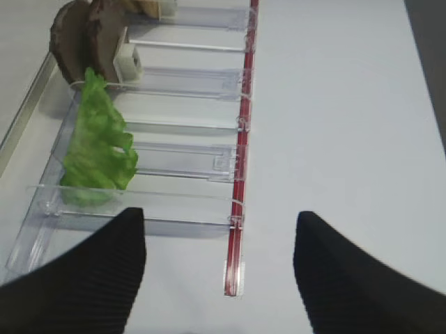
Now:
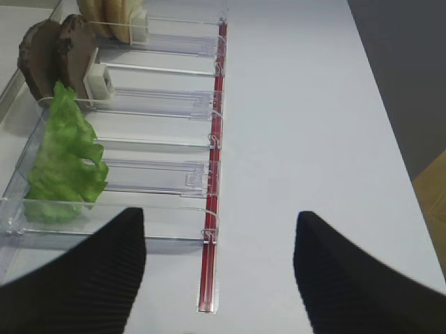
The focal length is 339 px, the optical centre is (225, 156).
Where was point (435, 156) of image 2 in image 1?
out of view
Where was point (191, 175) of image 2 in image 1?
[218, 158]
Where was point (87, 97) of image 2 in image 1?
[117, 80]
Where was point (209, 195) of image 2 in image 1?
[236, 180]
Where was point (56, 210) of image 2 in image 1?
[90, 193]
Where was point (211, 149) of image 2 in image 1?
[239, 132]
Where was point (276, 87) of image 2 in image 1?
[309, 64]
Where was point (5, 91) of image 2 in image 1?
[39, 71]
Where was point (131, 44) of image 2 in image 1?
[160, 19]
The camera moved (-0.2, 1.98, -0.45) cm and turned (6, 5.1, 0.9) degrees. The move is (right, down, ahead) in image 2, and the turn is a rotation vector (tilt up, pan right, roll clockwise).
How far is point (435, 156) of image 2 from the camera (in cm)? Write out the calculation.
Match in image 1: out of view, so can't triangulate
Depth by eye ≈ 90.3 cm
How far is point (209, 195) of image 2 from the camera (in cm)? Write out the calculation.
Match in image 1: (236, 180)
Lens distortion: small
Without the rotation = (236, 180) rotated by (-6, -5.1, -0.9) degrees = (206, 216)
Shift in y = 216 − 195 = 21 px
Pixels from centre = 216 − 156 = 60 px
Depth = (focal length × move down − pixels from centre × move ahead) / shift = (339 × 1.98 − 60 × (-0.45)) / 21 = (671.22 − (-27)) / 21 = 698.22 / 21 = 33.2 cm
